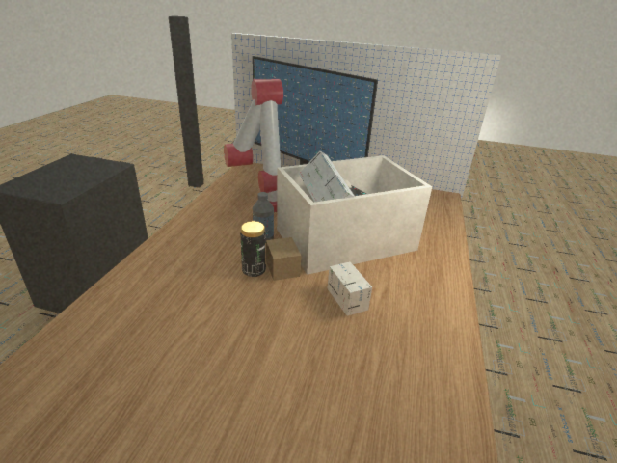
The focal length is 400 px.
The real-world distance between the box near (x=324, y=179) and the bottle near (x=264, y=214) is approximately 0.22 meters.
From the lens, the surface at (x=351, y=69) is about 1.51 meters away.
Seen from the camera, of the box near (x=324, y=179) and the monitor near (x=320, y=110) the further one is the monitor.
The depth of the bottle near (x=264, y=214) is 1.20 meters.
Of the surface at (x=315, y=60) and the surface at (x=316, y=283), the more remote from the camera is the surface at (x=315, y=60).
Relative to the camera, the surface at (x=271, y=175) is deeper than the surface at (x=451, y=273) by 0.21 meters.
